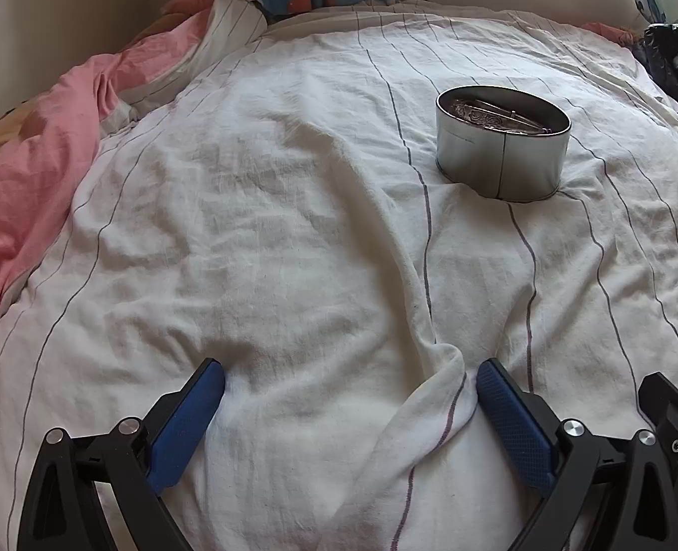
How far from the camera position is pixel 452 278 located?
0.128 m

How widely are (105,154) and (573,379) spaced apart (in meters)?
0.440

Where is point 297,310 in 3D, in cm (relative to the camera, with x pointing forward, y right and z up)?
(12.0, -1.6, -1.4)

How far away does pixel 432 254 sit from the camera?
135mm

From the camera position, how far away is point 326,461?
0.081 meters

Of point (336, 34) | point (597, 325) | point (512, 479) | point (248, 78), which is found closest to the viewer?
point (512, 479)

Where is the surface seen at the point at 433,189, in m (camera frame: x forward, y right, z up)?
(0.155, 0.050, 0.046)

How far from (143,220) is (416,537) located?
0.223 m

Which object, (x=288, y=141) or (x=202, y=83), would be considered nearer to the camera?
(x=288, y=141)

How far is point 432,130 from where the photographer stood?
0.742ft

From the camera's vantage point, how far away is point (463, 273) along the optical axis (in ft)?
0.425

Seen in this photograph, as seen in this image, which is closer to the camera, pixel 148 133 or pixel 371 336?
pixel 371 336

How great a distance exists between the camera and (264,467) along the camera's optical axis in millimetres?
81

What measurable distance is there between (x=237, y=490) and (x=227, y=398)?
0.034 meters

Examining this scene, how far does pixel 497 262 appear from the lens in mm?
132

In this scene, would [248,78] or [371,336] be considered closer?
[371,336]

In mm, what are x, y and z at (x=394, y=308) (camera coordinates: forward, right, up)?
(117, 21, -13)

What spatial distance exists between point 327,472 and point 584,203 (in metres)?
0.195

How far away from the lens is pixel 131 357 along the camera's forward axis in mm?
114

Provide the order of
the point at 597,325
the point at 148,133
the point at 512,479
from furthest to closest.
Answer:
the point at 148,133, the point at 597,325, the point at 512,479

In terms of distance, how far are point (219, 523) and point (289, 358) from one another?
65mm

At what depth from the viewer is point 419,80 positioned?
289 millimetres

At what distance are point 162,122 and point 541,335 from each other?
16.95 inches
